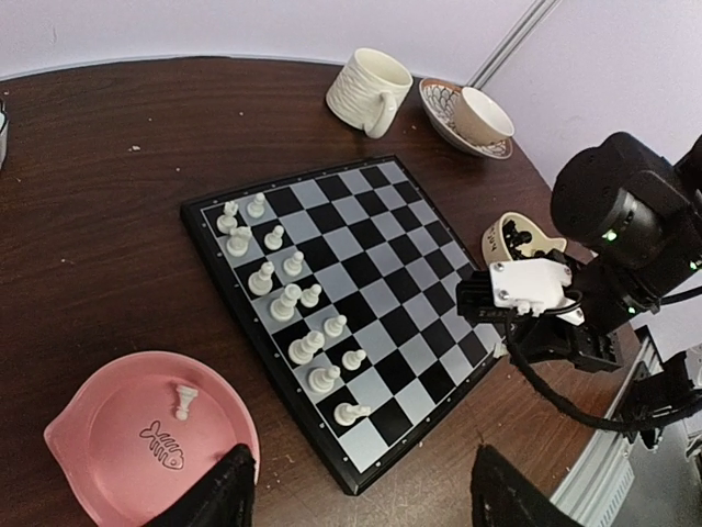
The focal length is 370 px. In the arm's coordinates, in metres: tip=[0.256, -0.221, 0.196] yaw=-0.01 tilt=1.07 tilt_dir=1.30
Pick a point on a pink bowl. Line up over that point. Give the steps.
Pink bowl: pixel (127, 456)
Where the gripper would land: (253, 475)
Gap right in the picture ≈ -0.091 m
Gap up in the picture ≈ -0.003 m
Picture right, in the arm's axes = (cos(yaw), sin(yaw)) = (cos(-0.01), sin(-0.01)) = (1.000, -0.010)
Picture up, in the arm's axes = (-sin(yaw), cos(yaw)) = (0.010, 1.000)
Move = gap right · picture right + gap up · picture up = -0.091 · (1.000, -0.010) + (-0.003) · (0.010, 1.000) = (-0.091, -0.002) m
Goal = tip + move = (0.256, -0.221) + (-0.091, -0.002) = (0.165, -0.223) m
Length of the move = √((-0.091)² + (-0.002)²) = 0.091 m
Lined up before the move (within 0.02 m)? 0.091 ≥ 0.02, so no
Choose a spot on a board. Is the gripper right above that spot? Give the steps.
Board: pixel (388, 262)
Where the gripper would land: (253, 475)
Gap right in the picture ≈ 0.104 m
Gap up in the picture ≈ 0.206 m
Picture right, in the arm's axes = (cos(yaw), sin(yaw)) = (cos(-0.01), sin(-0.01)) = (1.000, -0.010)
Picture up, in the arm's axes = (-sin(yaw), cos(yaw)) = (0.010, 1.000)
Move = gap right · picture right + gap up · picture up = 0.104 · (1.000, -0.010) + 0.206 · (0.010, 1.000) = (0.106, 0.205) m
Goal = tip + move = (0.256, -0.221) + (0.106, 0.205) = (0.362, -0.016) m
Length of the move = √(0.106² + 0.205²) = 0.231 m
Lined up (within 0.02 m)? 0.231 ≥ 0.02, so no
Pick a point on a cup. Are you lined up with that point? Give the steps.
Cup: pixel (366, 93)
Where the gripper would land: (253, 475)
Gap right in the picture ≈ 0.057 m
Gap up in the picture ≈ 0.428 m
Picture right, in the arm's axes = (cos(yaw), sin(yaw)) = (cos(-0.01), sin(-0.01)) = (1.000, -0.010)
Picture up, in the arm's axes = (-sin(yaw), cos(yaw)) = (0.010, 1.000)
Move = gap right · picture right + gap up · picture up = 0.057 · (1.000, -0.010) + 0.428 · (0.010, 1.000) = (0.061, 0.427) m
Goal = tip + move = (0.256, -0.221) + (0.061, 0.427) = (0.317, 0.206) m
Length of the move = √(0.061² + 0.427²) = 0.431 m
Lined up (within 0.02 m)? 0.431 ≥ 0.02, so no
